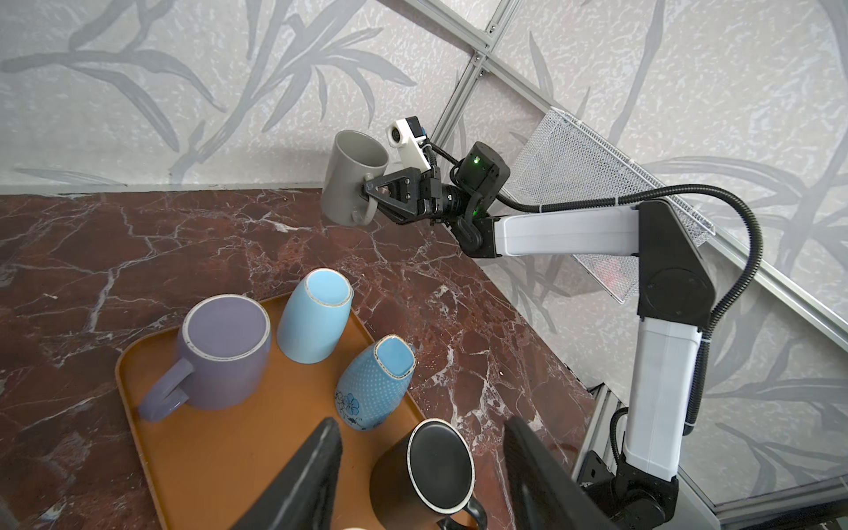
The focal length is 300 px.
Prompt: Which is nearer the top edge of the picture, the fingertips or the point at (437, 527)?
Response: the fingertips

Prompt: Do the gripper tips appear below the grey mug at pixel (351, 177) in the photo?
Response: yes

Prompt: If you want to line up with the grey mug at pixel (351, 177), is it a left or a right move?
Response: left

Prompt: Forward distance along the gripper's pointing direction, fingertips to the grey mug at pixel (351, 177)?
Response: 0.372 m

